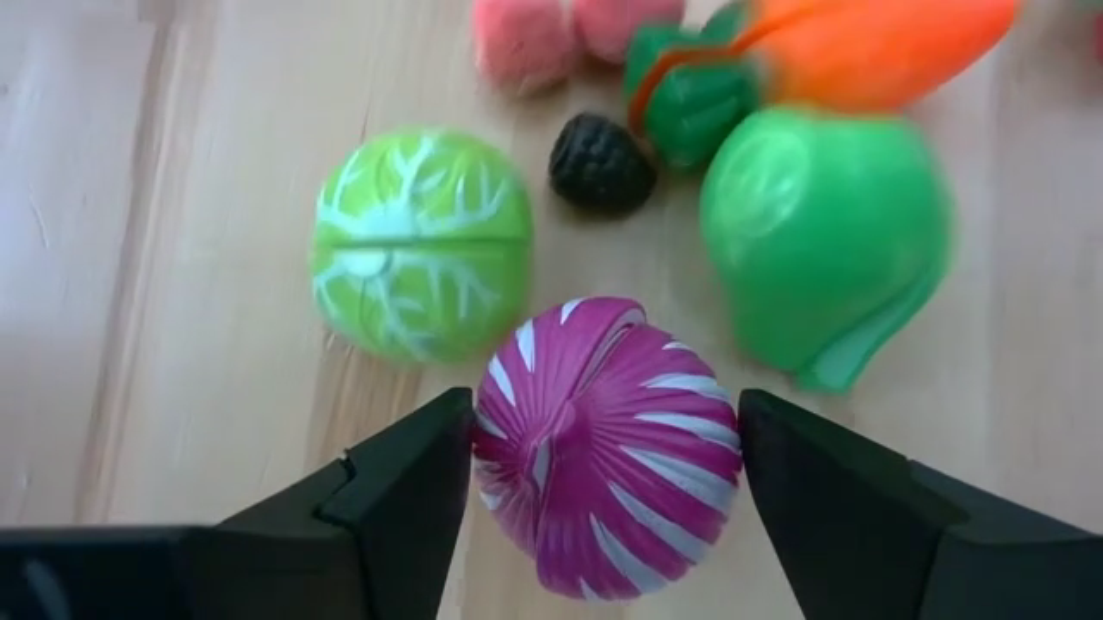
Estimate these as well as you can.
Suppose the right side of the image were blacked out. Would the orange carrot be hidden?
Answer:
Yes
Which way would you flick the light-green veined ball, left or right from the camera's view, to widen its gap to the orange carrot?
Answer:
Left
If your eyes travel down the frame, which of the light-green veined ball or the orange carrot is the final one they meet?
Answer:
The light-green veined ball
